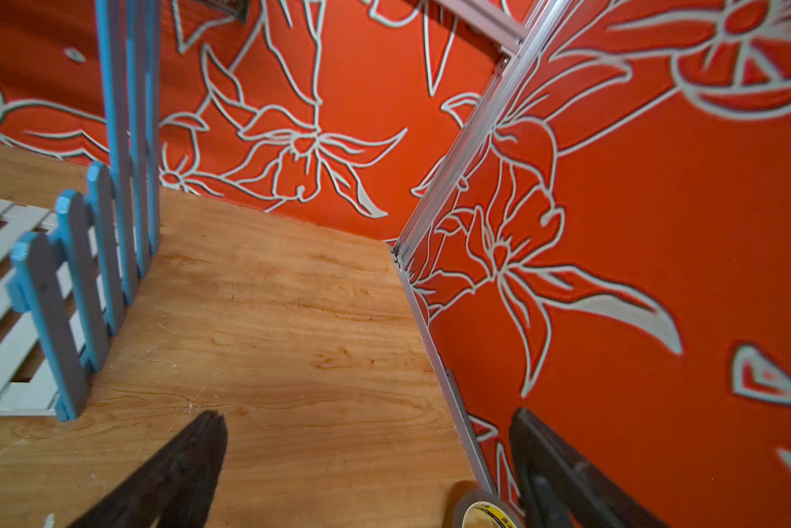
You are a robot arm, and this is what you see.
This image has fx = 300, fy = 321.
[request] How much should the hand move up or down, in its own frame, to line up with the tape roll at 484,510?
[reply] 10.9 inches down
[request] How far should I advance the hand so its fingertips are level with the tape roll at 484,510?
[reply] 4.2 inches
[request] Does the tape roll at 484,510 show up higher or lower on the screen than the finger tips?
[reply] lower
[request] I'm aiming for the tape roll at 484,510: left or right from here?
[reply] right
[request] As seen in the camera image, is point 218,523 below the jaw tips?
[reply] yes
